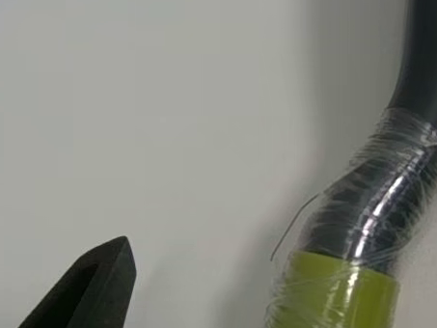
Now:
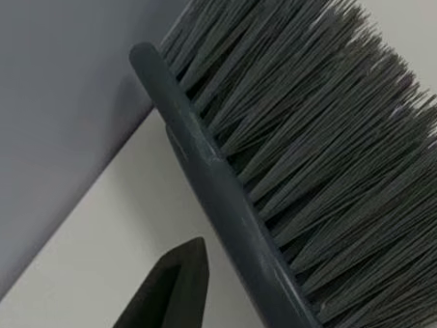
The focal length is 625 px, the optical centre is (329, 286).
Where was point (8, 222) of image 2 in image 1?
out of view
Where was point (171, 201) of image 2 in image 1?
out of view
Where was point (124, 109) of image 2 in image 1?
out of view
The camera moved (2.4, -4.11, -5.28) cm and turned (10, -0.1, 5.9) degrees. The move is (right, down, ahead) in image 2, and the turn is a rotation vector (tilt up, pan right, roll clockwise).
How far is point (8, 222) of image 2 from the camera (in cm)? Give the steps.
Same point in image 1: out of view, so can't triangulate
Depth ≈ 21.4 cm
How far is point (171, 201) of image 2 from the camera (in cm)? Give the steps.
Same point in image 1: out of view, so can't triangulate
Depth ≈ 23.0 cm
